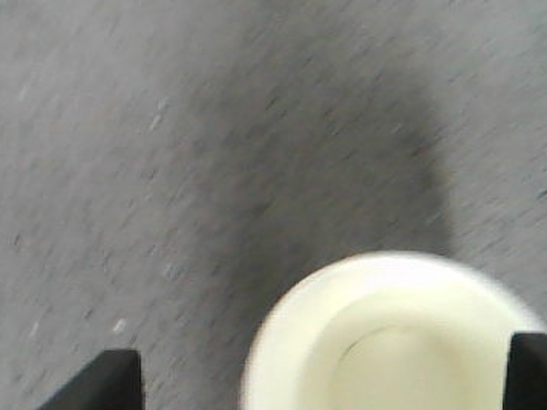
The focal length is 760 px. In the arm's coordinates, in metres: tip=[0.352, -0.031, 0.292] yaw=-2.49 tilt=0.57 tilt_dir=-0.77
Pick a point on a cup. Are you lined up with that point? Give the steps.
Cup: at (373, 384)
Going straight down, the gripper lands at: (357, 358)
Gap right in the image ≈ 0.007 m
Gap up in the image ≈ -0.011 m
Image right, in the arm's axes = (cos(yaw), sin(yaw)) = (cos(-2.49), sin(-2.49)) = (-0.795, -0.606)
Image up, in the arm's axes = (-sin(yaw), cos(yaw)) = (0.606, -0.795)
Move = gap right × image right + gap up × image up = 0.007 × (-0.795, -0.606) + (-0.011) × (0.606, -0.795) = (-0.012, 0.005) m
Goal = tip + move = (0.352, -0.031) + (-0.012, 0.005) = (0.340, -0.026) m
Length of the move = √((-0.012)² + 0.005²) = 0.013 m
Lined up (within 0.02 m)? 0.013 < 0.02, so yes
